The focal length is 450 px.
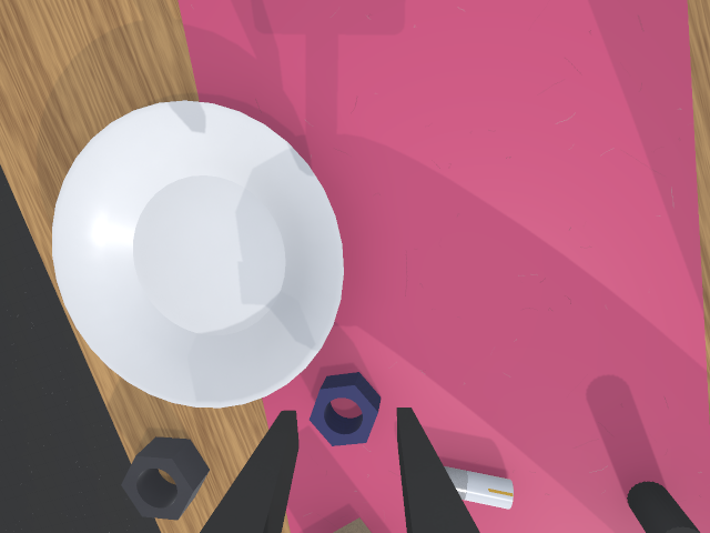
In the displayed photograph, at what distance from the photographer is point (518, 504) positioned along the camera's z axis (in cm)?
24.6

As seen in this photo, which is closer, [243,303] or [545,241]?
[545,241]

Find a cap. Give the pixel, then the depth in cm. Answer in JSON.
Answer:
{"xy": [658, 510], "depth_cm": 21.4}

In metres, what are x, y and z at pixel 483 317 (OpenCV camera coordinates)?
(0.065, 0.026, 0.231)

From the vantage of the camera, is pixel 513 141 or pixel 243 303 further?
pixel 243 303

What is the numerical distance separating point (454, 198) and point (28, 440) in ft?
4.065

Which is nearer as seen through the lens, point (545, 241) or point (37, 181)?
point (545, 241)

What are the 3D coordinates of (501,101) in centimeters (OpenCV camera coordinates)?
(6.9, -7.7, 21.2)

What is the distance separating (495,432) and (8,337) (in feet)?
3.767

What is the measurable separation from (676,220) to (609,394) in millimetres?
90

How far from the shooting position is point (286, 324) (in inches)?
9.30

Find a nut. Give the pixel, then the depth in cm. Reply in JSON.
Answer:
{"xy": [342, 424], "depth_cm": 24.5}

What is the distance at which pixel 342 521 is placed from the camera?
0.264 m

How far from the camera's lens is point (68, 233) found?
237 mm

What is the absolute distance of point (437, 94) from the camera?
216 mm

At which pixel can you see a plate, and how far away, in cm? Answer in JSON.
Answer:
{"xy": [198, 254], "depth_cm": 24.4}

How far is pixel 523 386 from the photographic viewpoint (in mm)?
234

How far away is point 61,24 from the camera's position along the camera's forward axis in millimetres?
239

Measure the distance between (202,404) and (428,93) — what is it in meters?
0.195

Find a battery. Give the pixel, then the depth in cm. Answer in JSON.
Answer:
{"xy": [483, 488], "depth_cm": 23.4}

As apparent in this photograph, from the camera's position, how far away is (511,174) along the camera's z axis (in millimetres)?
217
